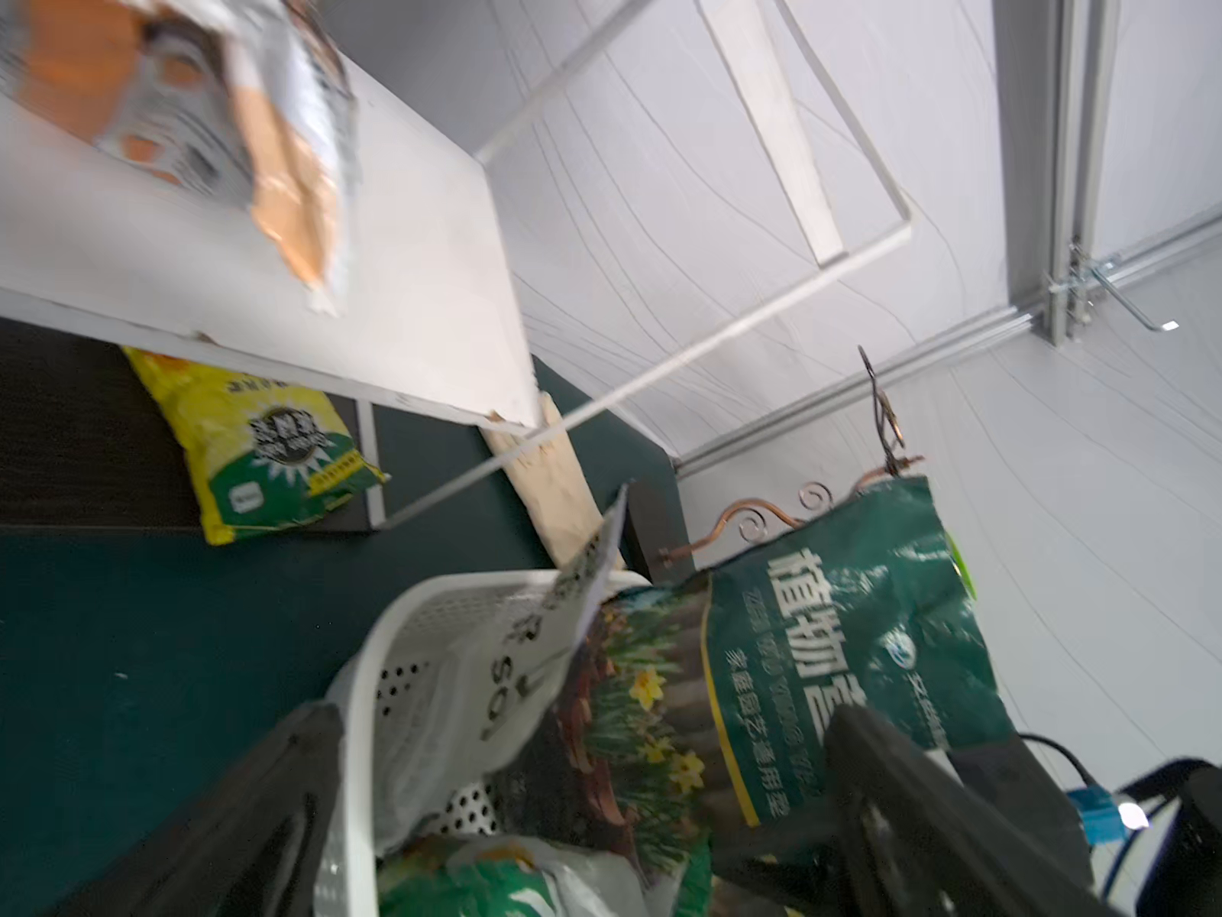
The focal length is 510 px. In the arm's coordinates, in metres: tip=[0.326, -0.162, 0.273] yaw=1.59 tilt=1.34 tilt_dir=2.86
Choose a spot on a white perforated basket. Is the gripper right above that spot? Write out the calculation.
White perforated basket: at (463, 594)
Where the gripper would land: (105, 845)
Gap right in the image ≈ 0.103 m
Gap up in the image ≈ 0.122 m
Image right, in the arm's axes = (cos(yaw), sin(yaw)) = (cos(1.59), sin(1.59)) = (-0.019, 1.000)
Image up, in the arm's axes = (-sin(yaw), cos(yaw)) = (-1.000, -0.019)
Move = gap right × image right + gap up × image up = 0.103 × (-0.019, 1.000) + 0.122 × (-1.000, -0.019) = (-0.124, 0.101) m
Target = tip + move = (0.326, -0.162) + (-0.124, 0.101) = (0.202, -0.061) m
Distance to move = √((-0.124)² + 0.101²) = 0.160 m
Lined up (within 0.02 m)? 0.160 ≥ 0.02, so no
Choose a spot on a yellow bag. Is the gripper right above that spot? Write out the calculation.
Yellow bag: at (274, 460)
Where the gripper would land: (105, 845)
Gap right in the image ≈ -0.016 m (measured in the arm's xy plane; from this camera angle, the point appears right of the landing spot)
Gap up in the image ≈ 0.165 m
Image right, in the arm's axes = (cos(yaw), sin(yaw)) = (cos(1.59), sin(1.59)) = (-0.019, 1.000)
Image up, in the arm's axes = (-sin(yaw), cos(yaw)) = (-1.000, -0.019)
Move = gap right × image right + gap up × image up = -0.016 × (-0.019, 1.000) + 0.165 × (-1.000, -0.019) = (-0.165, -0.019) m
Target = tip + move = (0.326, -0.162) + (-0.165, -0.019) = (0.161, -0.181) m
Distance to move = √((-0.165)² + (-0.019)²) = 0.166 m
Lined up (within 0.02 m)? 0.166 ≥ 0.02, so no
